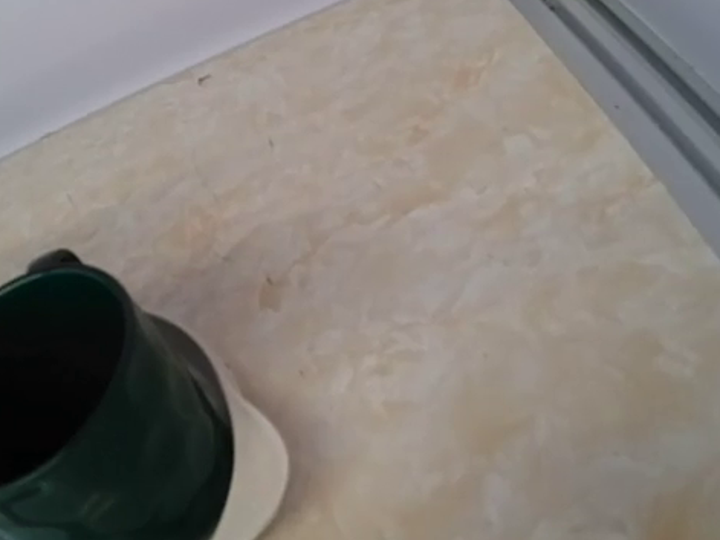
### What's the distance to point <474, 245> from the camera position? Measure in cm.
33.2 centimetres

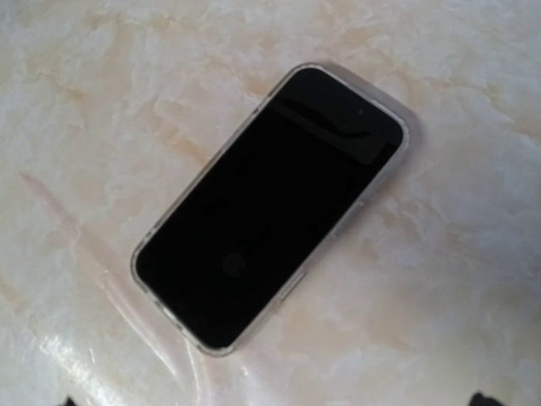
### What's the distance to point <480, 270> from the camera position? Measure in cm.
19.6 centimetres

